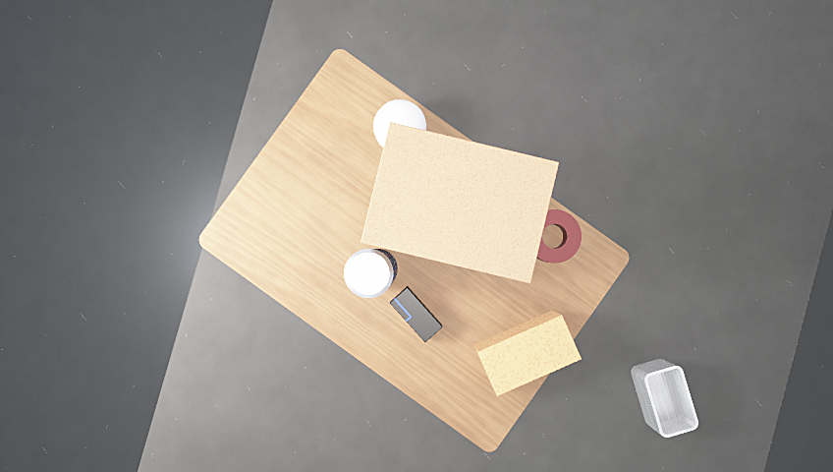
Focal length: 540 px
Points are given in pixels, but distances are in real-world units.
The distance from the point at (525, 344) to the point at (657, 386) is 19.8 cm.
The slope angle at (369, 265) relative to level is 0°.
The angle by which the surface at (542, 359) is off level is 0°.
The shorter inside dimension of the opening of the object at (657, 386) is 4.2 cm.
